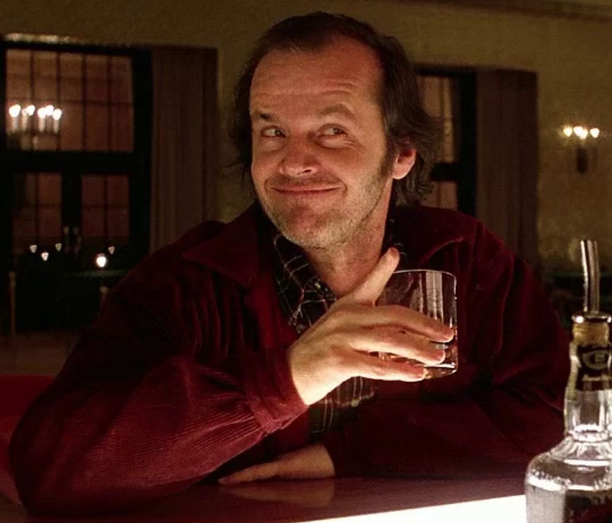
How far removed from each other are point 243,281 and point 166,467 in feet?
1.32

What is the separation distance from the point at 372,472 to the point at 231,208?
5726 millimetres

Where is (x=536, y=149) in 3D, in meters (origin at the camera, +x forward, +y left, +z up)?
(7.73, -1.94, 0.94)

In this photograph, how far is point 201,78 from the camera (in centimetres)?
673

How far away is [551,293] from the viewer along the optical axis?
6930mm

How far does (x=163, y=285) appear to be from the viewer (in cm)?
135

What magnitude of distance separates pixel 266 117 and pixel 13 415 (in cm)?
65

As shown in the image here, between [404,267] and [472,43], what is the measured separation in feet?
20.6

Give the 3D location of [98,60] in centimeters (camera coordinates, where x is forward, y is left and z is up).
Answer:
(686, 155, 150)

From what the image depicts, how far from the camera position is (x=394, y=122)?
1.63m

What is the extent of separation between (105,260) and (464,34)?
338 cm

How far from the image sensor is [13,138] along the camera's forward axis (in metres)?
6.49

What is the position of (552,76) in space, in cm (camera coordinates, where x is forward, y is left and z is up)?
(777, -209, 157)

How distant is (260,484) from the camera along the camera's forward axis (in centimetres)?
115

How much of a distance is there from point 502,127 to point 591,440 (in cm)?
726

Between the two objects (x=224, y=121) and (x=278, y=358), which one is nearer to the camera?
(x=278, y=358)

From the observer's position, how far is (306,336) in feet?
3.28

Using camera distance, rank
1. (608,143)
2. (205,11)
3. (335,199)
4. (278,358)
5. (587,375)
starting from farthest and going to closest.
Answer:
1. (608,143)
2. (205,11)
3. (335,199)
4. (278,358)
5. (587,375)

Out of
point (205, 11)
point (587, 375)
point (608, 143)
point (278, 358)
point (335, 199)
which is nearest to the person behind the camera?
point (587, 375)

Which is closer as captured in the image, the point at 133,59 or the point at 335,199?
the point at 335,199

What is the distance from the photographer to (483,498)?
1.05 metres

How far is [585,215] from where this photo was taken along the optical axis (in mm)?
7828

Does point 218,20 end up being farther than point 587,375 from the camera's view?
Yes
